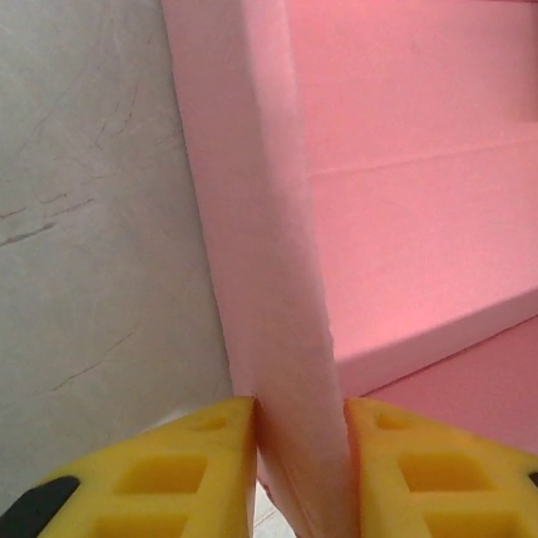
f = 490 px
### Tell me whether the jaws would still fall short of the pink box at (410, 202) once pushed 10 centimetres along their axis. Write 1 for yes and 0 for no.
0

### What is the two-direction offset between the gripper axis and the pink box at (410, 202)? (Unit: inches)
Move the gripper 1.2 inches right and 0.9 inches up.

